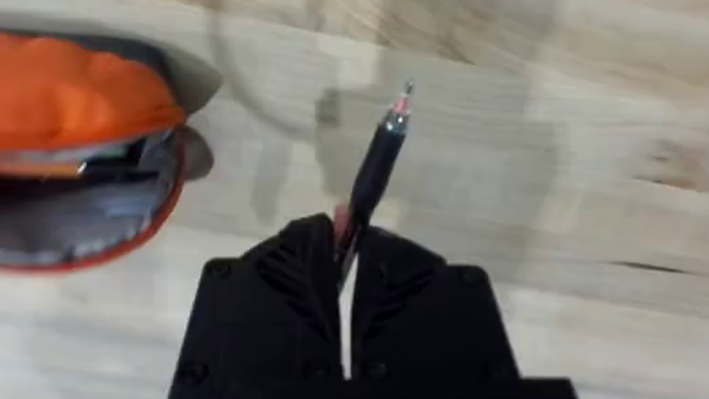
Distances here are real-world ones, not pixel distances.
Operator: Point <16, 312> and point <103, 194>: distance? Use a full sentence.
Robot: A string stretched from point <16, 312> to point <103, 194> would measure 16.8 centimeters.
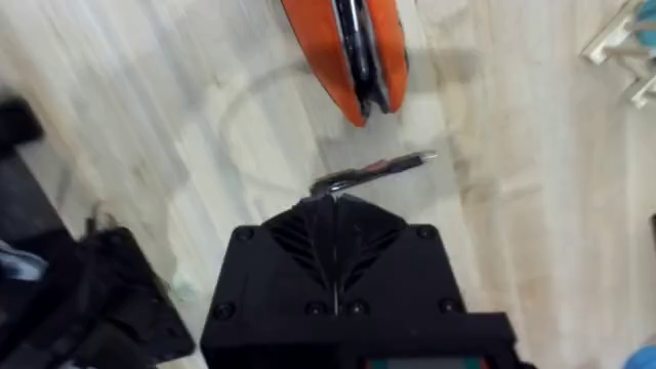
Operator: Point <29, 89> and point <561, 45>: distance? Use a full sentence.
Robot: A string stretched from point <29, 89> to point <561, 45> would measure 54.0 centimeters.
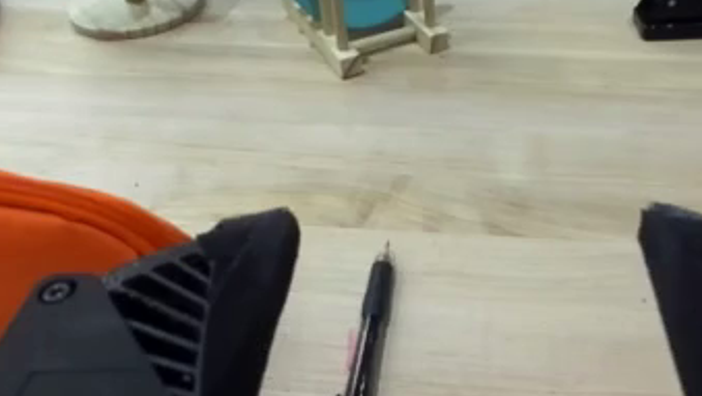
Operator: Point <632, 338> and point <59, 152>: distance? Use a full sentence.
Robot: A string stretched from point <632, 338> to point <59, 152> would measure 35.3 centimeters.
